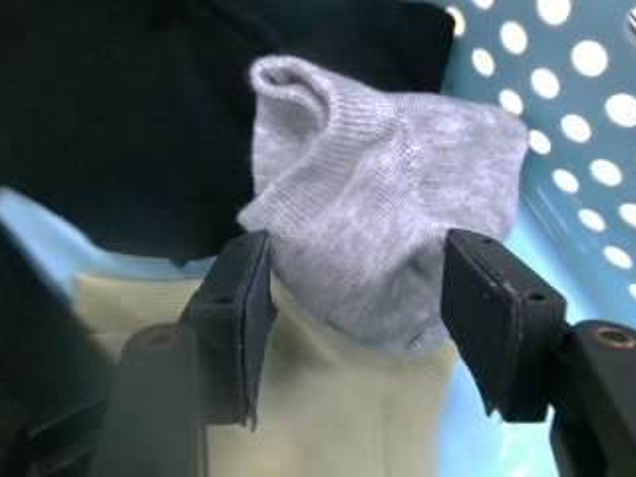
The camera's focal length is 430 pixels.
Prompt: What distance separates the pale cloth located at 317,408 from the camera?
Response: I'd say 14.0 cm.

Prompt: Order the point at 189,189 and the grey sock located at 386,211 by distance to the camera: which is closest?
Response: the grey sock located at 386,211

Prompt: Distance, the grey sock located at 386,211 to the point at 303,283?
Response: 2.2 cm

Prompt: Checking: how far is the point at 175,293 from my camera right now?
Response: The point at 175,293 sits about 13.3 cm away.

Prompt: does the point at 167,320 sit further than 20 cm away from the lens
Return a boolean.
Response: False

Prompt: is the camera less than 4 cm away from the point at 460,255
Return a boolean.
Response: False

